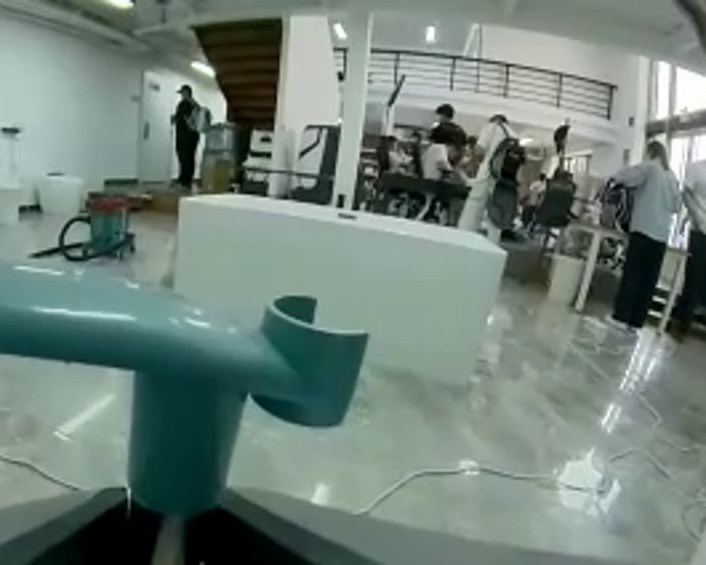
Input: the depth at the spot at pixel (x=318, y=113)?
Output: 597 cm
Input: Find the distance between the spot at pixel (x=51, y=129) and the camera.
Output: 409 cm
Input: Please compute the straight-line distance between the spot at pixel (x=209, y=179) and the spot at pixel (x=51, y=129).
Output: 245 cm
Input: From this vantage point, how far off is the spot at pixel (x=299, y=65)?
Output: 520 cm
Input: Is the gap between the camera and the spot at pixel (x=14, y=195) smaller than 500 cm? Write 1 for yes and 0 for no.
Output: 1
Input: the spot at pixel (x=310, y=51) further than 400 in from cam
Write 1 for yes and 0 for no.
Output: 0
